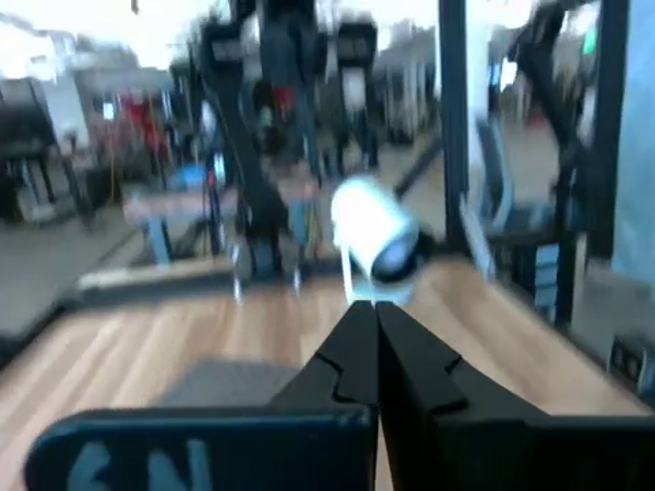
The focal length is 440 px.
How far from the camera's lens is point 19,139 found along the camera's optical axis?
420.2 centimetres

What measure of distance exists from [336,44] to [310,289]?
41.3 centimetres

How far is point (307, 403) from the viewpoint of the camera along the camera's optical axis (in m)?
0.060

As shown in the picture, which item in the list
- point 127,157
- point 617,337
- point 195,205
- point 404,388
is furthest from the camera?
point 127,157

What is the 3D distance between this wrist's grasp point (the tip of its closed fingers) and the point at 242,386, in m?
0.439

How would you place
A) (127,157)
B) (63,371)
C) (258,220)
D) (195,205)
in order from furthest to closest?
1. (127,157)
2. (195,205)
3. (258,220)
4. (63,371)

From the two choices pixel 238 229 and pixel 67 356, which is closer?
pixel 67 356

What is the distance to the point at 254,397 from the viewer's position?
1.603 ft

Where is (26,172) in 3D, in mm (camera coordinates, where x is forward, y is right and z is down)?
(4280, -2871, -697)

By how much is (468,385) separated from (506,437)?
0.024 m

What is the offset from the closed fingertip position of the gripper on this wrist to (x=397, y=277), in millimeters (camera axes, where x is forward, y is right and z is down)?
(551, 92, 28)

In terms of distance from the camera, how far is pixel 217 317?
2.364 ft

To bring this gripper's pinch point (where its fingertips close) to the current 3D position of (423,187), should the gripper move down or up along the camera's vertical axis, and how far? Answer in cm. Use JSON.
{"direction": "up", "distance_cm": 12.6}

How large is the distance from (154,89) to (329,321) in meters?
4.240

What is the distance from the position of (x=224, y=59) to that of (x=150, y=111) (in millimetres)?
4238

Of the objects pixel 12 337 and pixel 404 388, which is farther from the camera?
pixel 12 337

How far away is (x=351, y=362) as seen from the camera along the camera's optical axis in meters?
0.073

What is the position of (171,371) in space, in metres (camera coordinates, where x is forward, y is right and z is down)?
(0.576, -0.202, 0.163)

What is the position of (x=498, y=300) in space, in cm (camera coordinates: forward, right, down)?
(63.9, 25.1, 8.1)

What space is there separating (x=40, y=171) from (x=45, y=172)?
0.048 meters

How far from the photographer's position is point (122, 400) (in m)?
0.526

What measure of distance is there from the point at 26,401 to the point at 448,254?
0.682 metres

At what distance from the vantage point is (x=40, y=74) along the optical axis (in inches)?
161.19

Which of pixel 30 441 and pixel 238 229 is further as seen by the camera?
pixel 238 229

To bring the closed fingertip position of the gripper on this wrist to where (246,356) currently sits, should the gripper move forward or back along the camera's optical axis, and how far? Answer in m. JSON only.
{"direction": "forward", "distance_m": 0.479}

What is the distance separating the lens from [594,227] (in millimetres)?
786

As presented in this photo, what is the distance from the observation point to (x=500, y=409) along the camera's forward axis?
0.058m
